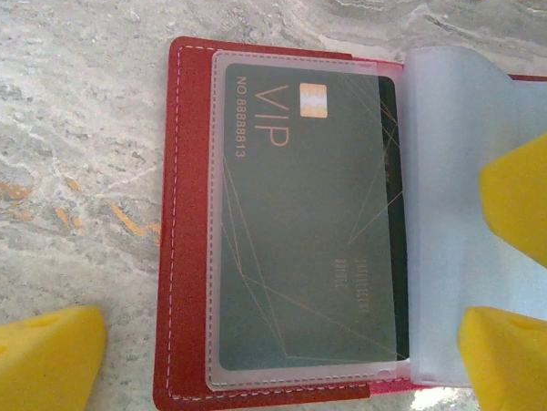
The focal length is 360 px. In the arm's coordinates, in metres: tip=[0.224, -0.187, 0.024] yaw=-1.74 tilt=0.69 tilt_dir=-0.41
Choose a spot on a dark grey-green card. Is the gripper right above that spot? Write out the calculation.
Dark grey-green card: at (308, 230)
Going straight down, the gripper lands at: (279, 326)
Error right in the picture ≈ 0.009 m
Error up in the picture ≈ 0.026 m
Picture right, in the arm's axes = (cos(yaw), sin(yaw)) = (cos(-1.74), sin(-1.74)) = (-0.168, -0.986)
Picture up, in the arm's axes = (-sin(yaw), cos(yaw)) = (0.986, -0.168)
Move = error right × picture right + error up × picture up = 0.009 × (-0.168, -0.986) + 0.026 × (0.986, -0.168) = (0.024, -0.013) m
New position = tip + move = (0.224, -0.187) + (0.024, -0.013) = (0.248, -0.200) m
Length of the move = √(0.024² + (-0.013)²) = 0.027 m
Lined up (within 0.02 m)? 0.027 ≥ 0.02, so no
